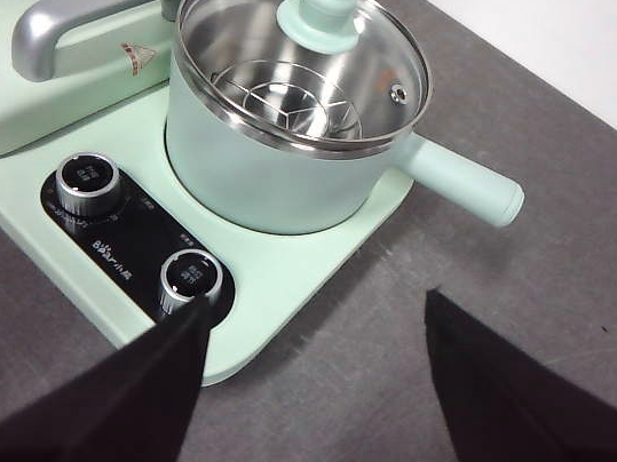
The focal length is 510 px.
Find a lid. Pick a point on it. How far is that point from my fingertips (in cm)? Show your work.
Where the fingertips would meet: pixel (321, 309), depth ≈ 12.3 cm
Lid: pixel (297, 30), depth ≈ 28.6 cm
Forward = object depth - fingertip depth = 28.6 - 12.3 = 16.3 cm
Right of the fingertips ≈ -1.2 cm
Down from the fingertips ≈ -11.6 cm
Straight-line distance = √(forward² + right² + down²) = √(16.3² + (-1.2)² + (-11.6)²) = 20.0 cm
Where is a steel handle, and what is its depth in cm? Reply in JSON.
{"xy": [64, 10], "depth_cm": 29.4}
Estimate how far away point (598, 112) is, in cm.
63.7
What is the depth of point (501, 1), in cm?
64.2
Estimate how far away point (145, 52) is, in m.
0.351
